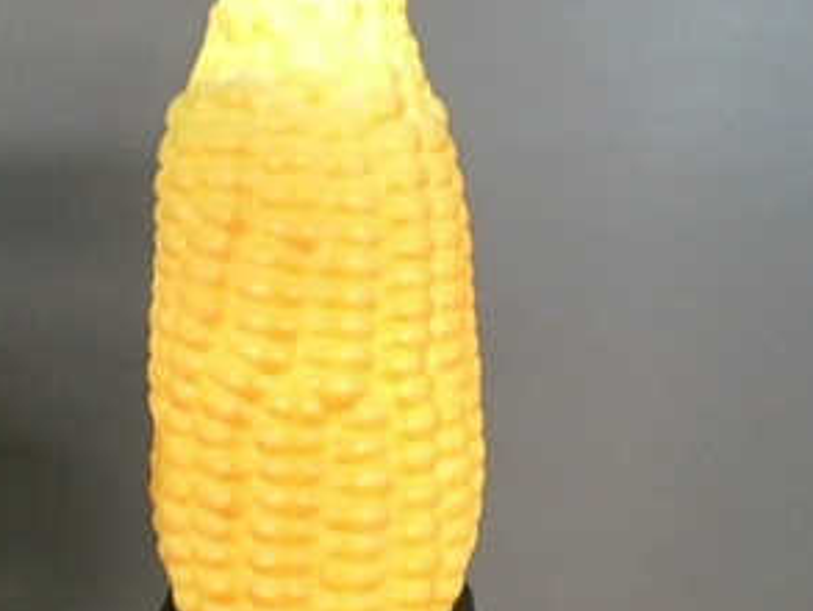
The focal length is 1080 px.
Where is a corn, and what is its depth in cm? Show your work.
Position in the image: (314, 331)
Edge pixels: (151, 363), (478, 363)
Size in the image = 478 - 151 = 327 px
Actual size ~ 4.1 cm
Distance from the camera = focal length * actual size / size in the image = 1080 * 4.1 / 327 = 13.5 cm
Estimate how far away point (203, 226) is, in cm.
12.6
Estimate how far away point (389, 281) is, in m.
0.124
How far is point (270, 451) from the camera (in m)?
0.125
